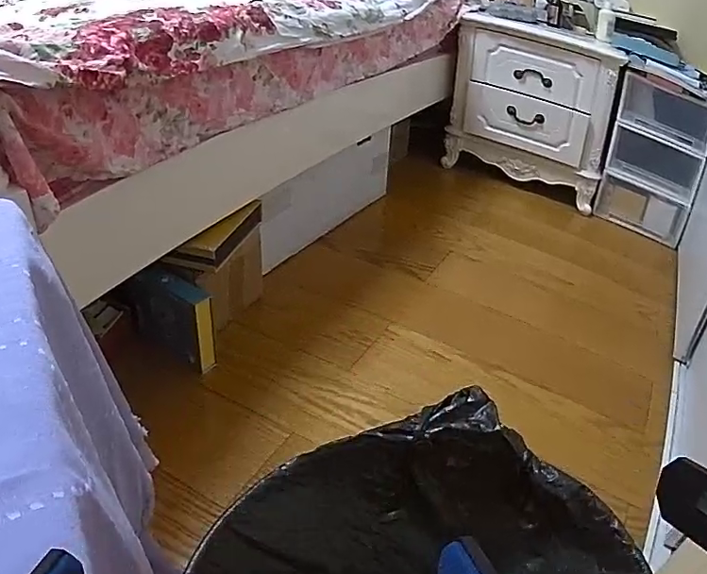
<question>Along the viewing direction, how far away is the spot at <95, 60>?</question>
<answer>The depth is 63.1 cm.</answer>
<question>What's the distance from my viewpoint to the bed at <158, 55>?</question>
<answer>73.0 cm.</answer>
<question>Estimate the distance from the camera to the black liner at <611, 565>.</question>
<answer>About 28.8 cm.</answer>
<question>whats closer to the camera the spot at <340, 177> or the white nightstand at <535, 92></question>
<answer>The spot at <340, 177>, by the look of it.</answer>
<question>How far does the camera sit from the spot at <205, 408>?</question>
<answer>95.8 cm, roughly.</answer>
<question>In terms of distance from the camera, does the spot at <685, 402> exceed the spot at <656, 315>?</question>
<answer>no</answer>
<question>Is the spot at <11, 410> less than 40 cm out from the lens?</question>
<answer>yes</answer>
<question>how far away is the spot at <401, 101> from the camera in this shot</question>
<answer>Around 158.2 cm.</answer>
